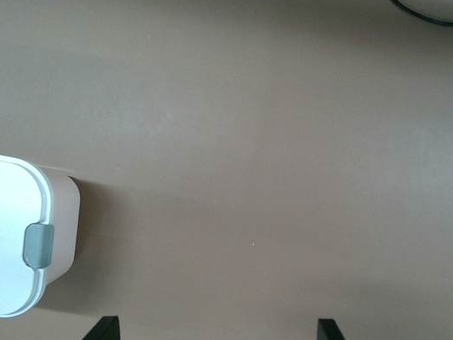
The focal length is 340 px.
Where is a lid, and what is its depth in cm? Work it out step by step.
Location: (8, 191)
Edges: (8, 157), (8, 316)
Span in the image = 316 - 157 = 159 px
Physical span ~ 23.5 cm
Depth = focal length * physical span / span in the image = 340 * 23.5 / 159 = 50.3 cm
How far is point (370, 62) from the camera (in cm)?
59.5
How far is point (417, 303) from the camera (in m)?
0.625
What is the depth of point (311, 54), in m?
0.597
